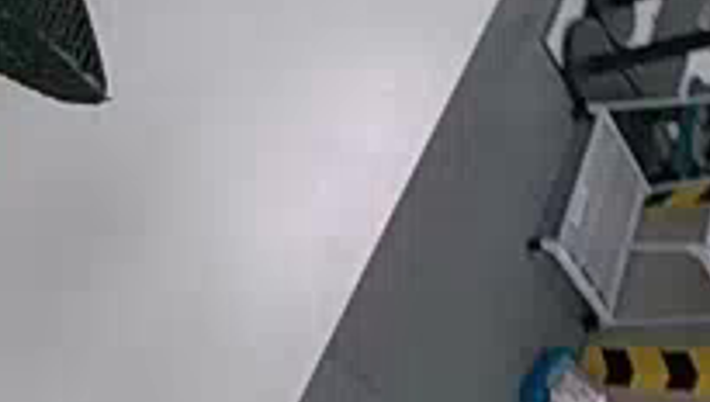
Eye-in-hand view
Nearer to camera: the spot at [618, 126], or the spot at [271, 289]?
The spot at [271, 289].
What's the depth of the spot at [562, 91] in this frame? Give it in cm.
Around 232 centimetres.
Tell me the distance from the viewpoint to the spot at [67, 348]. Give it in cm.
Around 34 centimetres.
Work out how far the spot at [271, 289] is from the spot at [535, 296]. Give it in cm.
Around 180 centimetres.
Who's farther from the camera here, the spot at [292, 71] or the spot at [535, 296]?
The spot at [535, 296].
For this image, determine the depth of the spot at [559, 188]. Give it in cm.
Around 226 centimetres.
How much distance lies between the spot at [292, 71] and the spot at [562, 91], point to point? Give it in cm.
Around 200 centimetres.
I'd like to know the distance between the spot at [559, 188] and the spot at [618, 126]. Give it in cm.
Around 38 centimetres.
